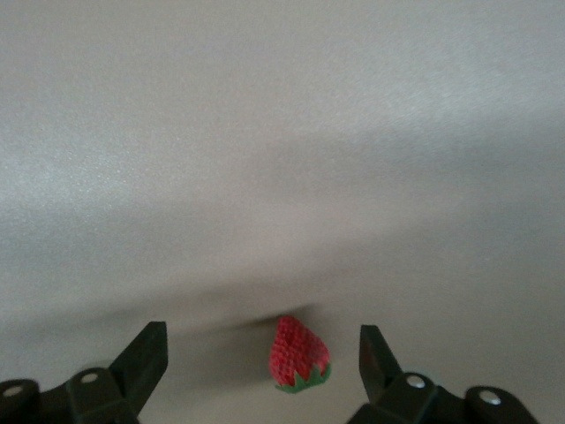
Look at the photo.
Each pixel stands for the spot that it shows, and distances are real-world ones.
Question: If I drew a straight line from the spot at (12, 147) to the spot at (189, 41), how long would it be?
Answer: Around 10.0 centimeters.

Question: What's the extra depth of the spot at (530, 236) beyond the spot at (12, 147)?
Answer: Around 2.9 centimeters.

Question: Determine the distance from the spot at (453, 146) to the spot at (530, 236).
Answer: Around 7.0 centimeters.

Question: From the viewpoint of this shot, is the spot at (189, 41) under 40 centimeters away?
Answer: Yes.

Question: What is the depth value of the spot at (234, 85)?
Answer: Around 16.9 centimeters.

